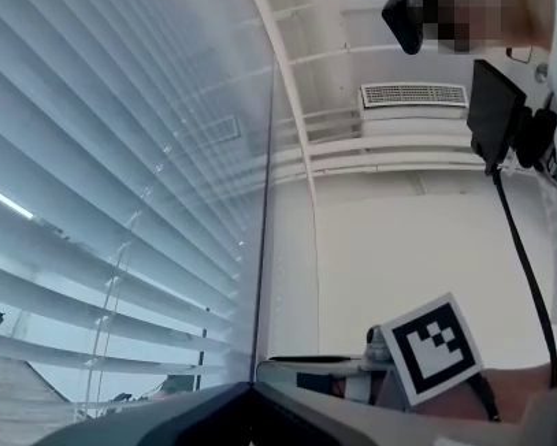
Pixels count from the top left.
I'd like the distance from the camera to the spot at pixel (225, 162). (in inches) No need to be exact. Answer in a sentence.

Seen from the camera, the spot at pixel (225, 162) lies at a depth of 10 inches.

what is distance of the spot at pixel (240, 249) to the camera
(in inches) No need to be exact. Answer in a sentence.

The range from the camera to the spot at pixel (240, 249) is 10 inches.

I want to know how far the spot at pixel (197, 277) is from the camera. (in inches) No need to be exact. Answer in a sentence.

In this image, the depth of the spot at pixel (197, 277) is roughly 6 inches.

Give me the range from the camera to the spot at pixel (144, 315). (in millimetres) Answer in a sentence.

The camera is separated from the spot at pixel (144, 315) by 99 millimetres.

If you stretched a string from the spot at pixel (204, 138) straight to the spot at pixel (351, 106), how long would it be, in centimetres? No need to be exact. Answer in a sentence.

From the spot at pixel (204, 138) to the spot at pixel (351, 106) it is 221 centimetres.

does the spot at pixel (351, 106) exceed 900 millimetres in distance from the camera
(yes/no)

yes

